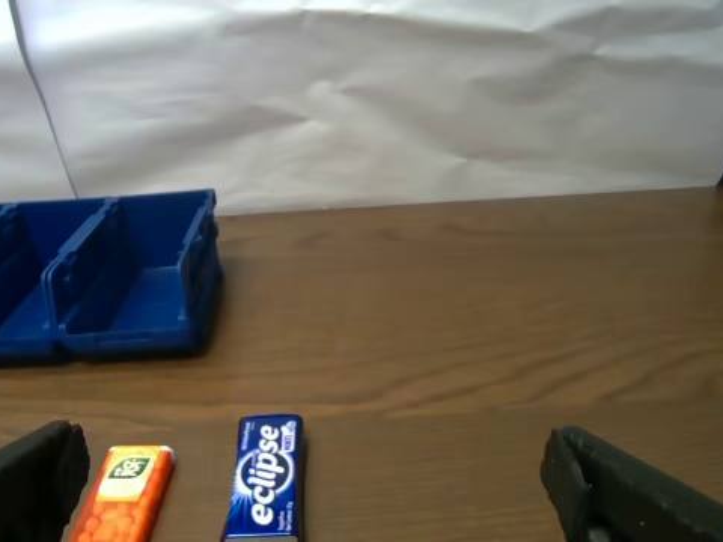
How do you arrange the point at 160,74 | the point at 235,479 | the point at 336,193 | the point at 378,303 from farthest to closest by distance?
1. the point at 336,193
2. the point at 160,74
3. the point at 378,303
4. the point at 235,479

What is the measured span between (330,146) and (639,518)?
0.519 metres

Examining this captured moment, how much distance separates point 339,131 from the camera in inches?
21.64

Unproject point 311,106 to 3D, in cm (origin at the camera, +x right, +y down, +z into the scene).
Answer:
(-5.5, -17.8, 53.2)

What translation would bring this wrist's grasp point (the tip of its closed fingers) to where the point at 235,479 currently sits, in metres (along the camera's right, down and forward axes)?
(-0.058, 0.079, 0.155)

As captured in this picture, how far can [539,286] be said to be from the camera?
1.500 ft

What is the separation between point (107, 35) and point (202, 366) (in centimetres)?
35.5

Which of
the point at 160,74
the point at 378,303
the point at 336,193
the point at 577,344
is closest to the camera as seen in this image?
the point at 577,344

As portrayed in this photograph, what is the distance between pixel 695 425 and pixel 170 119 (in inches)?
20.76

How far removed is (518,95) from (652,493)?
1.796ft

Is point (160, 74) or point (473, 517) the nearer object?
point (473, 517)

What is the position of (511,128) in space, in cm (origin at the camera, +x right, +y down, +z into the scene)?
(16.8, -16.1, 57.6)

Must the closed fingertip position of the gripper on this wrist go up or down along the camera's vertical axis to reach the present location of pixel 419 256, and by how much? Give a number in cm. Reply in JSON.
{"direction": "up", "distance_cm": 4.6}

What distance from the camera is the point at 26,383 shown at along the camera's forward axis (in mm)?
343

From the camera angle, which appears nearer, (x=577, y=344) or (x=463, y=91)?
(x=577, y=344)

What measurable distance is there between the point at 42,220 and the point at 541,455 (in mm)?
460

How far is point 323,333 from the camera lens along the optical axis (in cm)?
39.7

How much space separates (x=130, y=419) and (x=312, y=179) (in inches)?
13.61

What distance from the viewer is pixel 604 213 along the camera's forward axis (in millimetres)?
597

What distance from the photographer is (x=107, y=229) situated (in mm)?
408

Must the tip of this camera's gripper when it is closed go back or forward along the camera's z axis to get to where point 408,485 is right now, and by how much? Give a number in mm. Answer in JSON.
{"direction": "forward", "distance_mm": 178}

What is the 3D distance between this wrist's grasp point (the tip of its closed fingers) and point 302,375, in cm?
26.1

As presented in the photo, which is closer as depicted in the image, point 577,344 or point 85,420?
point 85,420

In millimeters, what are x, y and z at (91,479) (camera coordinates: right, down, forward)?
(-158, 122, 274)

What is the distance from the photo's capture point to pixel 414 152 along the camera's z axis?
575mm

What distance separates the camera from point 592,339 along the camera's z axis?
15.44 inches

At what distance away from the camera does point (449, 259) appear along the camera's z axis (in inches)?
19.82
